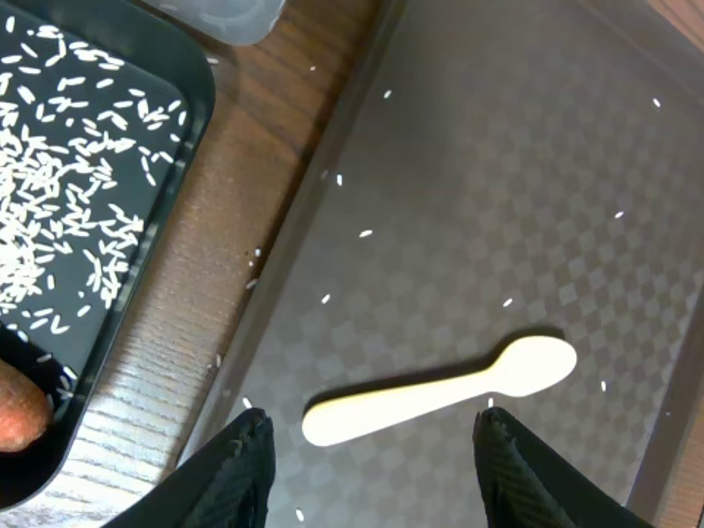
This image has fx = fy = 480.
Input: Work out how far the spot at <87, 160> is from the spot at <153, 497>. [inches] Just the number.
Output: 7.1
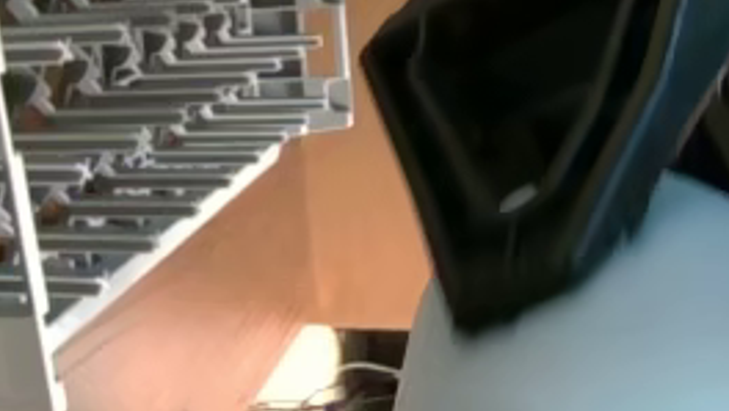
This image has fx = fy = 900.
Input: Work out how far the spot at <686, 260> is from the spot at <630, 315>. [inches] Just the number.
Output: 0.6
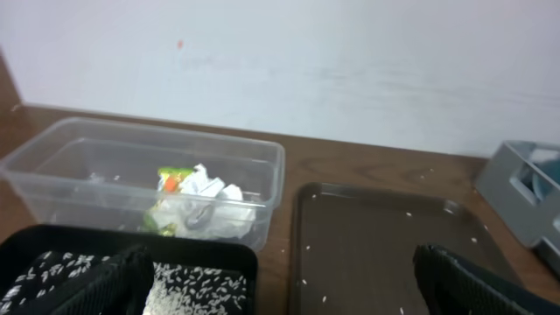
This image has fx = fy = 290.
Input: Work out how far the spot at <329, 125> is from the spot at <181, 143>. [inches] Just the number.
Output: 12.7
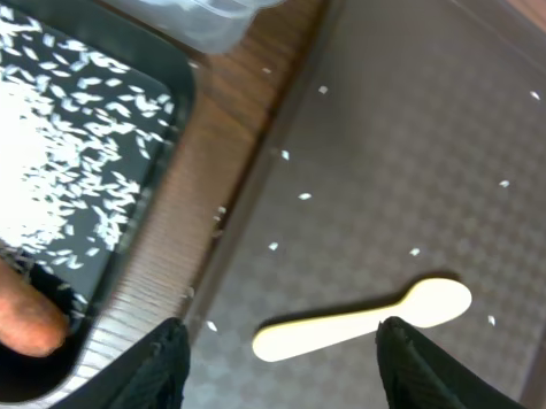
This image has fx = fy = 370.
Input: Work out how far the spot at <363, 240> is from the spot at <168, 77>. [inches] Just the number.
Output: 6.5
